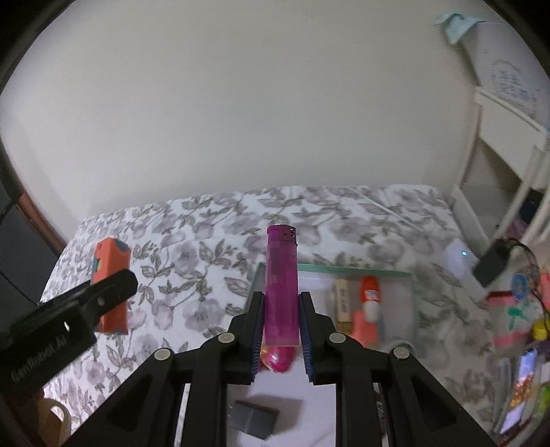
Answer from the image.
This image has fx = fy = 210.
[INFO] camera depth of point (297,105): 348 mm
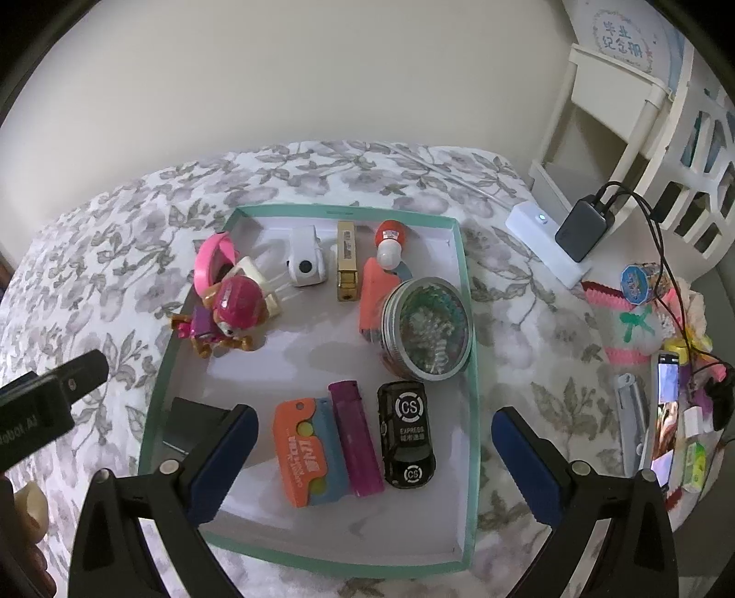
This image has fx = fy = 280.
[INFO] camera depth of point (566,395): 204 mm
